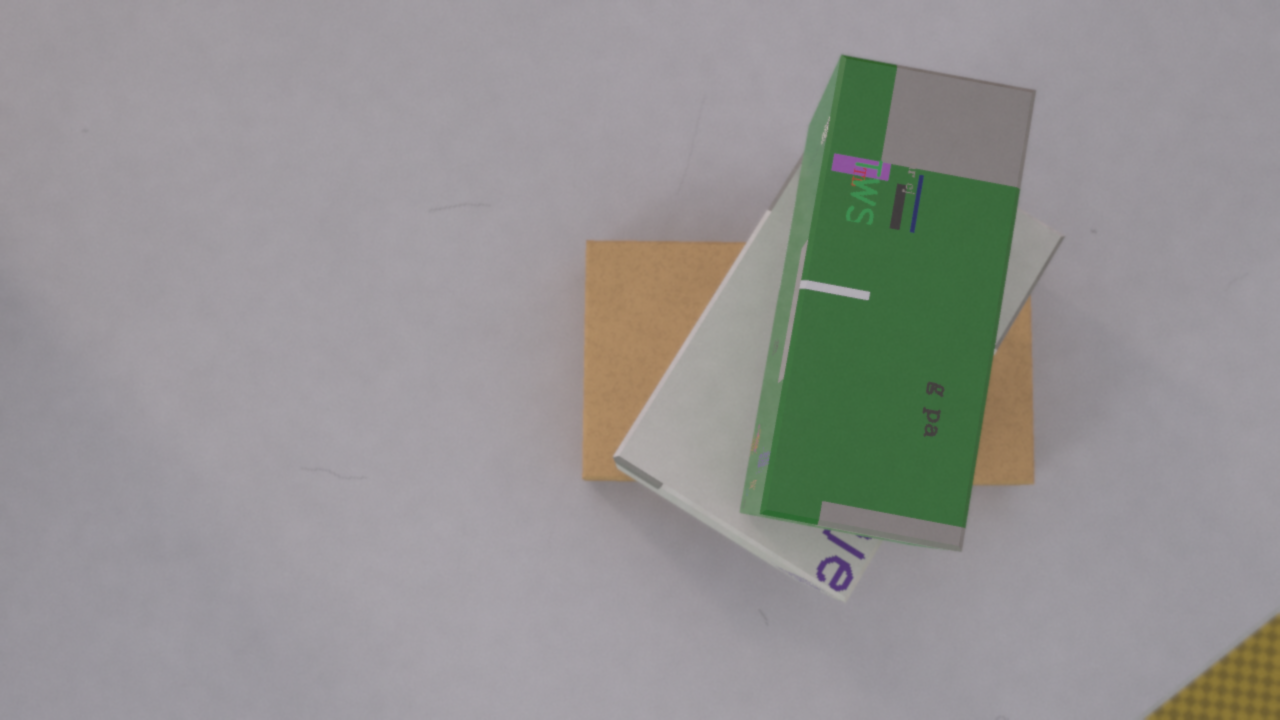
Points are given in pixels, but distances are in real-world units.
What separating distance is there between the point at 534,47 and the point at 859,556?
0.545ft

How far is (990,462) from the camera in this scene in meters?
0.310

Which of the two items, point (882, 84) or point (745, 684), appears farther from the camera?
point (745, 684)

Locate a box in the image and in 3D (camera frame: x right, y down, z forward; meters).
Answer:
(890,305), at (0.036, -0.008, 0.199)

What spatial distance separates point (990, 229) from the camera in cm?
20.0

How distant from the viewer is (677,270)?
0.314 metres

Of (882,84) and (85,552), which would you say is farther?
(85,552)

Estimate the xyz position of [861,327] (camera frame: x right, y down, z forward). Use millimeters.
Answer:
(32, -5, 199)

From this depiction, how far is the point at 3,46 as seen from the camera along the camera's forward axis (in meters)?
0.340

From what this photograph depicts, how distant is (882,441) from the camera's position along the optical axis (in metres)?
0.197

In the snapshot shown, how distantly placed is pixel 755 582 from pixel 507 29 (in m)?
0.149

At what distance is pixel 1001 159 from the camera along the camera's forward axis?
201mm

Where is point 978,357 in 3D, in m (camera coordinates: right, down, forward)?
(0.049, 0.000, 0.198)

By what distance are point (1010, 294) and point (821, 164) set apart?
56mm

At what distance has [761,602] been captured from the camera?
326mm

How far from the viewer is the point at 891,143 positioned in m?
0.202

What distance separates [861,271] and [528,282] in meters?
0.147

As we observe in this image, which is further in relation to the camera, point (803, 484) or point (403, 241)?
point (403, 241)
